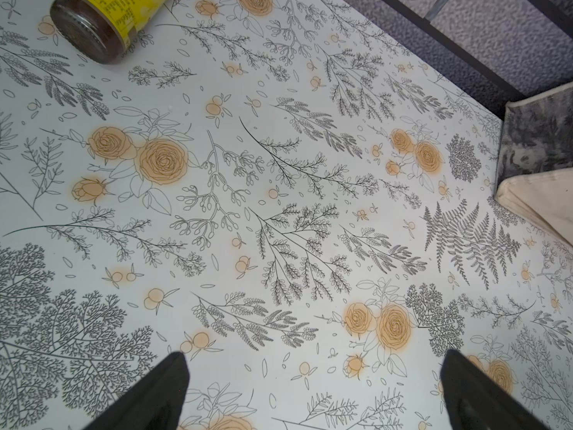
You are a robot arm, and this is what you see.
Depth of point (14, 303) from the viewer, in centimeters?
Approximately 19 centimeters.

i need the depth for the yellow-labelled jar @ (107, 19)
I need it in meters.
Approximately 0.21 meters.

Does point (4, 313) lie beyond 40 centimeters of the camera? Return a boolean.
False

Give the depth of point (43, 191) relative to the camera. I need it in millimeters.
Approximately 208 millimeters.

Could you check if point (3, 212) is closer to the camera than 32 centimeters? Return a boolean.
True

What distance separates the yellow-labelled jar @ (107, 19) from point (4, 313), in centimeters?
Approximately 20 centimeters.

